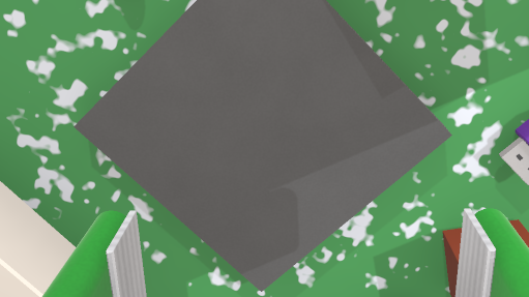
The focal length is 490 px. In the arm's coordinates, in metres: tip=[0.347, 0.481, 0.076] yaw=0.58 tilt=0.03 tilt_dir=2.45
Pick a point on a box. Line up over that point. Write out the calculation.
Box: at (0, 249)
Where the gripper would land: (299, 164)
Gap right in the picture ~ -0.095 m
Gap up in the picture ~ -0.023 m
Picture right, in the arm's axes = (cos(yaw), sin(yaw)) = (cos(0.58), sin(0.58)) = (0.836, 0.548)
Picture up, in the arm's axes = (-sin(yaw), cos(yaw)) = (-0.548, 0.836)
Move = gap right * picture right + gap up * picture up = -0.095 * (0.836, 0.548) + (-0.023) * (-0.548, 0.836) = (-0.067, -0.071) m
Target = tip + move = (0.347, 0.481) + (-0.067, -0.071) = (0.280, 0.410) m
Length of the move = sqrt((-0.067)**2 + (-0.071)**2) = 0.098 m
Lined up already (within 0.02 m)? 0.098 >= 0.02, so no
